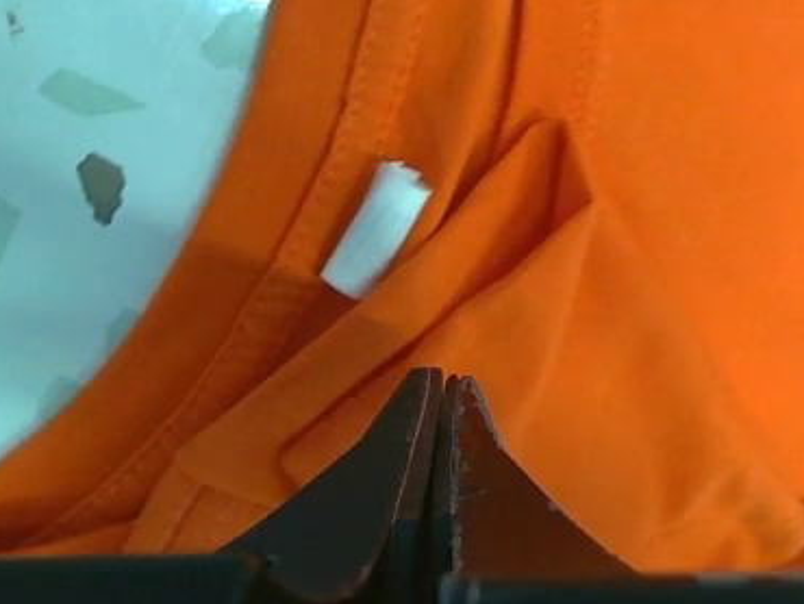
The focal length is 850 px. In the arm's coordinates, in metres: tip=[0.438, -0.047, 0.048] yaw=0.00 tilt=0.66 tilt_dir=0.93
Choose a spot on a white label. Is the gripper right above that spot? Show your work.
White label: pixel (396, 198)
Spot straight below the gripper: (404, 345)
Gap right in the image ≈ -0.001 m
Gap up in the image ≈ 0.029 m
Image right, in the arm's axes = (cos(yaw), sin(yaw)) = (cos(0.00), sin(0.00)) = (1.000, 0.000)
Image up, in the arm's axes = (-sin(yaw), cos(yaw)) = (0.000, 1.000)
Move = gap right * image right + gap up * image up = -0.001 * (1.000, 0.000) + 0.029 * (0.000, 1.000) = (-0.001, 0.029) m
Goal = tip + move = (0.438, -0.047) + (-0.001, 0.029) = (0.437, -0.018) m
Distance to move = sqrt((-0.001)^2 + 0.029^2) = 0.029 m
Lined up (within 0.02 m)? 0.029 >= 0.02, so no
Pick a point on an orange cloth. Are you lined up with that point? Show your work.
Orange cloth: pixel (759, 29)
Spot straight below the gripper: (404, 345)
Gap right in the image ≈ 0.092 m
Gap up in the image ≈ 0.057 m
Image right, in the arm's axes = (cos(yaw), sin(yaw)) = (cos(0.00), sin(0.00)) = (1.000, 0.000)
Image up, in the arm's axes = (-sin(yaw), cos(yaw)) = (0.000, 1.000)
Move = gap right * image right + gap up * image up = 0.092 * (1.000, 0.000) + 0.057 * (0.000, 1.000) = (0.092, 0.057) m
Goal = tip + move = (0.438, -0.047) + (0.092, 0.057) = (0.530, 0.010) m
Distance to move = sqrt(0.092^2 + 0.057^2) = 0.108 m
Lined up (within 0.02 m)? 0.108 >= 0.02, so no
